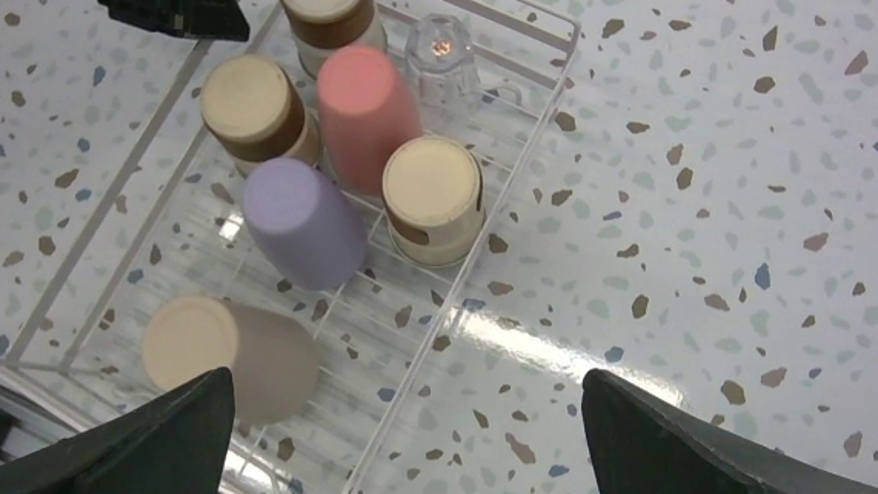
Q: Along the tool's pointing axis, how far past the tip is the beige cup at x=196, y=334?
A: 5.1in
Q: Along the tool's pointing axis, how far past the tip is the coral-red cup at x=366, y=106?
A: 10.5in
Q: Along the tool's pointing axis, how far past the tip is the dish rack at x=299, y=468?
A: 5.4in
Q: Could you work out how far sideways the hand needs to shift to line up with the coral-red cup at x=366, y=106?
A: 1.1in to the left
Q: I need to center on the beige cup at x=196, y=334. Shift left or right?
A: left
Q: How far left or right should I steer the arm to line up with the dish rack at x=299, y=468?
A: 3.6in to the left
